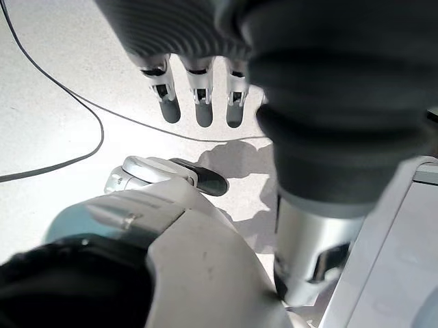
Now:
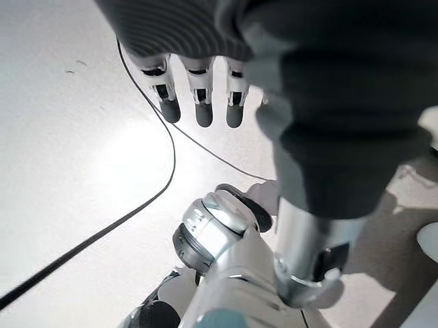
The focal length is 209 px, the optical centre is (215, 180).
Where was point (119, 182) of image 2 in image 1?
[58, 184]
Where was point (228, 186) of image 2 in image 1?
[177, 159]
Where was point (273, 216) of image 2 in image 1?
[228, 180]
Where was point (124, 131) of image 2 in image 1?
[47, 128]
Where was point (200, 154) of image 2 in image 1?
[139, 133]
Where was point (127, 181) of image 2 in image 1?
[67, 181]
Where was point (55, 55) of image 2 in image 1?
out of view
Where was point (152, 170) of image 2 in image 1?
[91, 163]
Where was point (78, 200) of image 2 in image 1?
[18, 217]
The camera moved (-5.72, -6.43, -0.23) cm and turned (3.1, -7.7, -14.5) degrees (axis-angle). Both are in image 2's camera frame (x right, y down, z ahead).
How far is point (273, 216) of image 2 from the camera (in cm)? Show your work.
In image 1: (228, 180)
Lens distortion: small
Corrected for the turn = (228, 180) rotated by (-3.1, 7.7, 14.5) degrees = (254, 198)
Parallax in x = 254 - 273 = -19 px
Pixels from centre = 254 - 215 = 39 px
Depth = (focal length * move right - pixels from centre * move ahead) / parallax = (209 * (-5.72) - 39 * (-0.23)) / (-19) = (-1195.48 - (-8.97)) / (-19) = -1186.51 / (-19) = 62.4 cm
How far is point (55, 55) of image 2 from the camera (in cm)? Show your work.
In image 1: out of view, so can't triangulate
Estimated depth: about 76.4 cm
